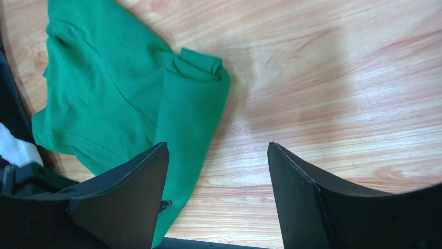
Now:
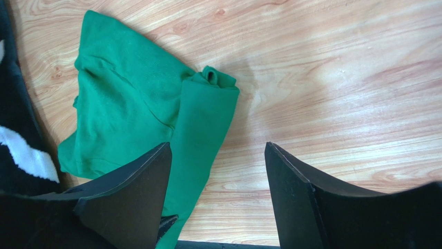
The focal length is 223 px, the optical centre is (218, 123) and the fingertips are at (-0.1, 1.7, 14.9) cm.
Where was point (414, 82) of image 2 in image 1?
[429, 56]
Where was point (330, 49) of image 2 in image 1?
[326, 20]
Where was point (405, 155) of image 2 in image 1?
[416, 148]
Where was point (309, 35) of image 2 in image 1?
[300, 5]
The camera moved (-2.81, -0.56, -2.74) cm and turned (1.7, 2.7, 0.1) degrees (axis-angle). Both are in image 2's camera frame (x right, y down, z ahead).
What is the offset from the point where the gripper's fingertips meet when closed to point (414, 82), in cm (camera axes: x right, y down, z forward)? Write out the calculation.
Same point in image 1: (429, 56)
Lens distortion: small
Without the rotation = (429, 56) rotated by (-1.7, -2.7, -0.1) degrees = (408, 65)
Parallax in y = 65 - 82 = -17 px
Pixels from centre = 65 - 123 = -58 px
Depth = (focal length × move down - pixels from centre × move ahead) / parallax = (223 × (-0.56) - (-58) × (-2.74)) / (-17) = (-124.88 - 158.92) / (-17) = -283.8 / (-17) = 16.7 cm
Right of the camera ≈ 14.9 cm
Down from the camera ≈ -3.2 cm
From the fingertips = (right, down, depth) - fingertips = (14.9, -3.2, 16.7) - (-0.1, 1.7, 14.9) = (15.0, -4.9, 1.8) cm
Between the fingers? no
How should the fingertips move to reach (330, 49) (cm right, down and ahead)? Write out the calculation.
Same point in image 1: (326, 20)
Lens distortion: small
Without the rotation = (326, 20) rotated by (-1.7, -2.7, -0.1) degrees = (312, 30)
Parallax in y = 30 - 49 = -19 px
Pixels from centre = 30 - 123 = -93 px
Depth = (focal length × move down - pixels from centre × move ahead) / parallax = (223 × (-0.56) - (-93) × (-2.74)) / (-19) = (-124.88 - 254.82) / (-19) = -379.7 / (-19) = 20.0 cm
Right of the camera ≈ 10.2 cm
Down from the camera ≈ -6.7 cm
From the fingertips = (right, down, depth) - fingertips = (10.2, -6.7, 20.0) - (-0.1, 1.7, 14.9) = (10.3, -8.4, 5.1) cm
Between the fingers? no
